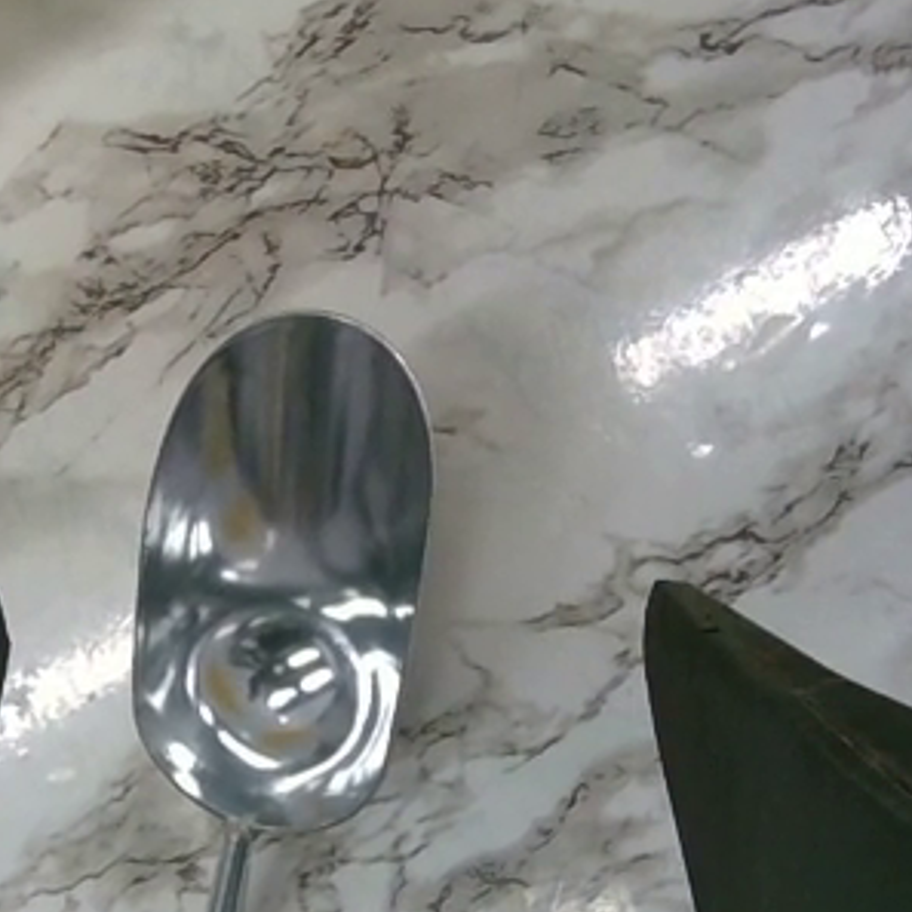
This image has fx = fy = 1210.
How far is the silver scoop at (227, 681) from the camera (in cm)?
25.8
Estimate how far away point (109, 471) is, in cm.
30.5
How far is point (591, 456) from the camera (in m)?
0.274
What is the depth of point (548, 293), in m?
0.277
